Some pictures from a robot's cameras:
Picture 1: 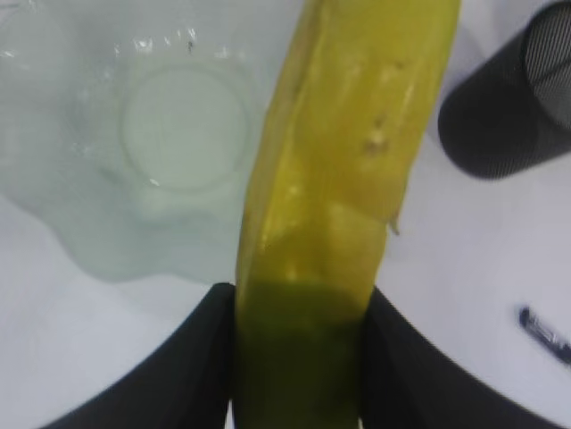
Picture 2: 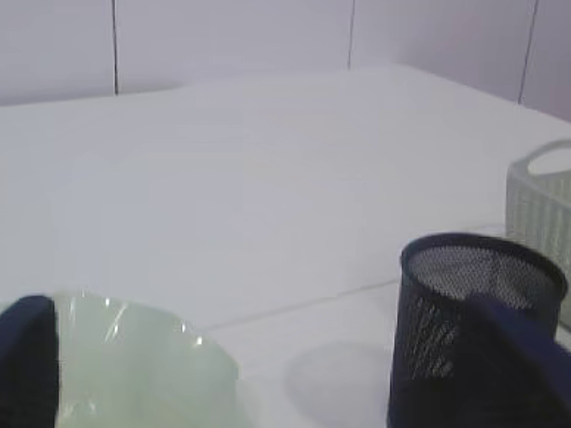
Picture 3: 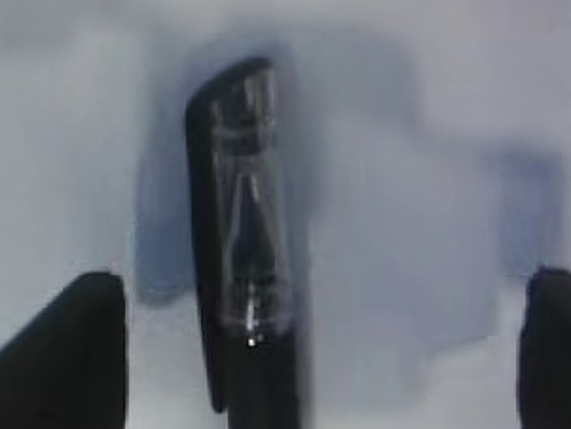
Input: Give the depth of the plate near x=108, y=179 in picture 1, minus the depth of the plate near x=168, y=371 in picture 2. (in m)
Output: -0.104 meters
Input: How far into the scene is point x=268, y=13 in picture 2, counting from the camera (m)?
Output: About 1.063 meters
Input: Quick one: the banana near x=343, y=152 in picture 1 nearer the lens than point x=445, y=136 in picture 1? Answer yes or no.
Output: Yes
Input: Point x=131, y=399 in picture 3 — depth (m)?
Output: About 0.140 meters
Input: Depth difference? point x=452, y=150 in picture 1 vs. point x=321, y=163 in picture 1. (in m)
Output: About 0.252 meters
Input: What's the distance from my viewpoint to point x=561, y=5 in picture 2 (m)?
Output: About 1.293 meters
